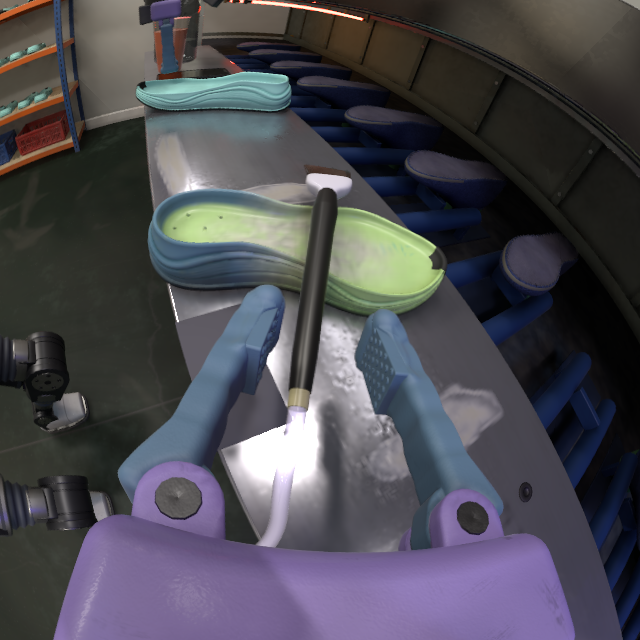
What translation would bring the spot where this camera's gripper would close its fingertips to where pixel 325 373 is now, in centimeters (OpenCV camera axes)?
(0.3, 3.2, 6.6)

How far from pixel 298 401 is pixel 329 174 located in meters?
0.211

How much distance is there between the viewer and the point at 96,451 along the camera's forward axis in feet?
2.442

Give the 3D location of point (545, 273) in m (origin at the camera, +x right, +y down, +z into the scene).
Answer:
(0.277, -0.057, 0.308)

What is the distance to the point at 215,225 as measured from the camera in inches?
8.63

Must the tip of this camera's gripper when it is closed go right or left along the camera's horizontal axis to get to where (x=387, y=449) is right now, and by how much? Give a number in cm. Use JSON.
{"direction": "right", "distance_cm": 4.2}

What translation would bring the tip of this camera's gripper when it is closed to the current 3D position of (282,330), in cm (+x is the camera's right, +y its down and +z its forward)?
(-2.7, 0.4, 7.6)

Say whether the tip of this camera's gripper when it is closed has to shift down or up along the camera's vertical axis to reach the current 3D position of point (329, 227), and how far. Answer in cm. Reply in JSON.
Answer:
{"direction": "up", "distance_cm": 6.9}

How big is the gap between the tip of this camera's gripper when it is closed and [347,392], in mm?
78

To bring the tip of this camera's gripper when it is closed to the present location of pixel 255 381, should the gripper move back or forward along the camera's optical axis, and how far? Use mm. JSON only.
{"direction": "back", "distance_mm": 34}

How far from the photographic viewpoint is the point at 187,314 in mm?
202

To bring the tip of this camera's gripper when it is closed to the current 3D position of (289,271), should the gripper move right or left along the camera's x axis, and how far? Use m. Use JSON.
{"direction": "left", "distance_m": 0.022}

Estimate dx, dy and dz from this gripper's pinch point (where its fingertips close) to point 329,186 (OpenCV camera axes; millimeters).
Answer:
(7, -116, 110)

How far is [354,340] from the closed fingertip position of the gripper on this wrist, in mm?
88

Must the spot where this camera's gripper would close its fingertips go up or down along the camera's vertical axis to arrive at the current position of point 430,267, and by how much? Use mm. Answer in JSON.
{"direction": "up", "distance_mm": 48}

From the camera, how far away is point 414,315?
0.805ft

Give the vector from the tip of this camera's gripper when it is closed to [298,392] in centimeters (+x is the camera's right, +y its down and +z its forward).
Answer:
(-1.1, 3.1, 1.0)

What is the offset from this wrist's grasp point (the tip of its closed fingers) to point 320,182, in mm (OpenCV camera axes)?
(0, -122, 114)
